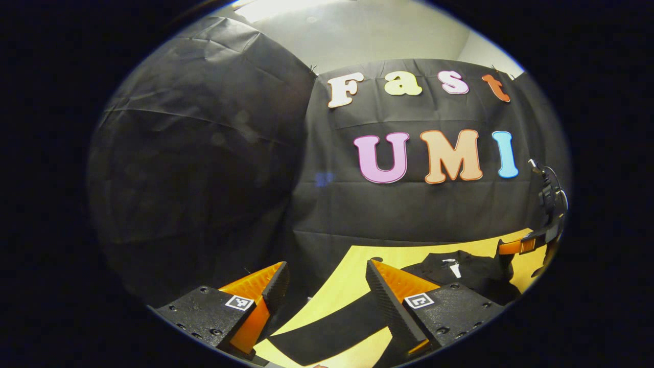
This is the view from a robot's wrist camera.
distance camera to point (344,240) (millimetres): 927
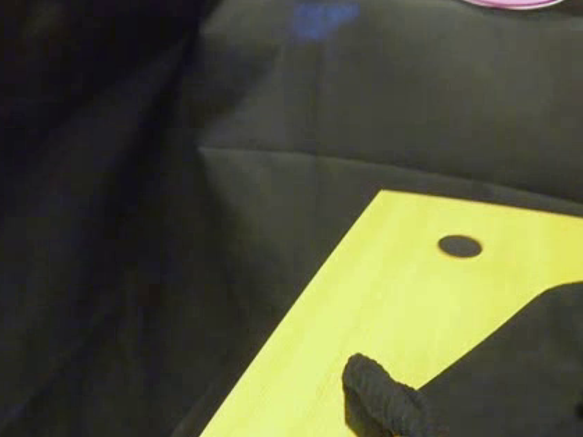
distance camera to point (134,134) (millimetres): 663
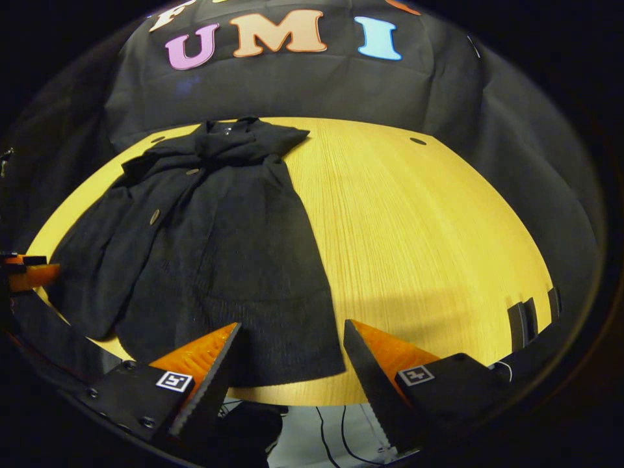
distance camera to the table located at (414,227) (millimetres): 254
